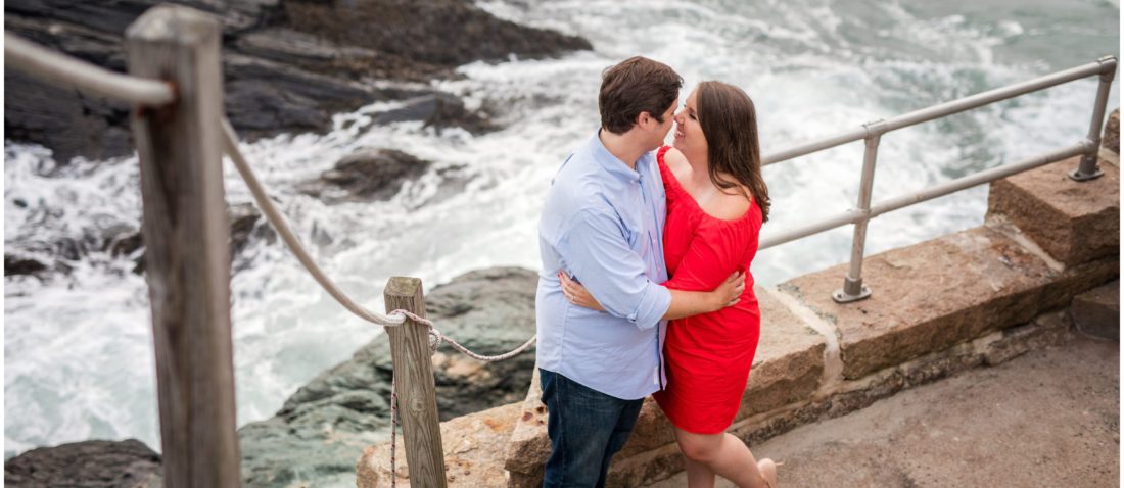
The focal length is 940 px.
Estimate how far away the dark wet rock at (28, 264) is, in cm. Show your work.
Edges: (3, 265), (48, 265)
Physical span ≈ 38.2 cm
Apparent span = 48 - 3 = 45 px
Depth = focal length * physical span / apparent span = 940 * 38.2 / 45 = 798.0 cm
